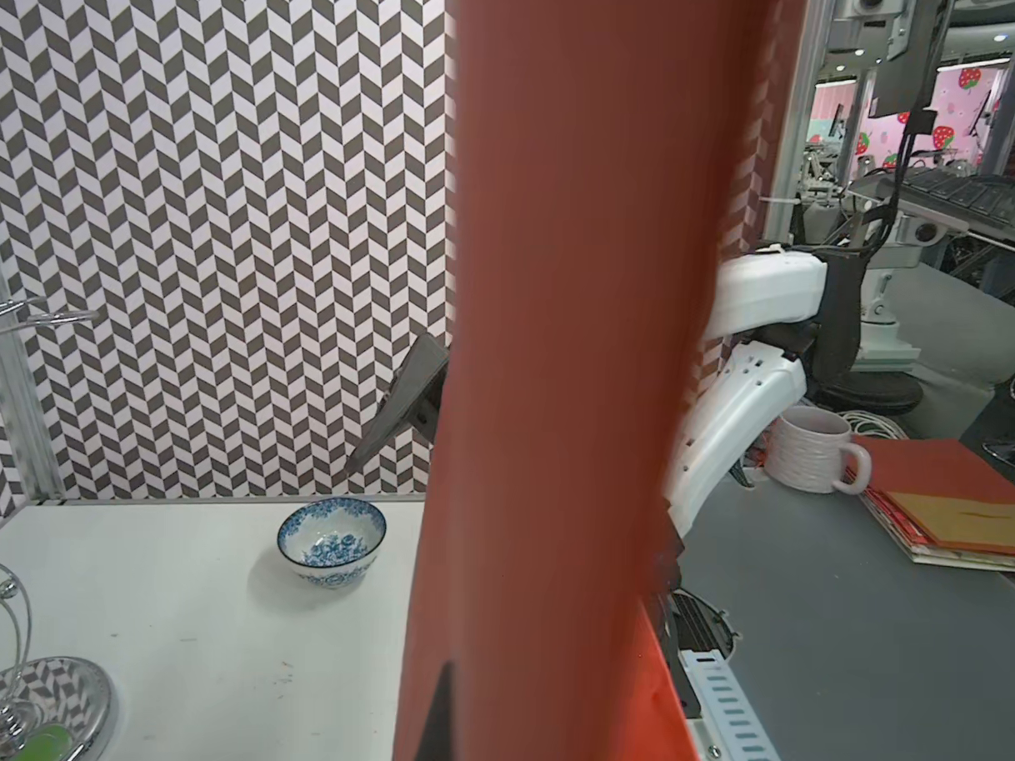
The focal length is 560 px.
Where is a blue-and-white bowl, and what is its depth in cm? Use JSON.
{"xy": [332, 535], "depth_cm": 65.8}
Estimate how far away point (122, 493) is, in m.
0.842
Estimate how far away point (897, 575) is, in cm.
62.9
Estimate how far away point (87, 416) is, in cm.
79.6
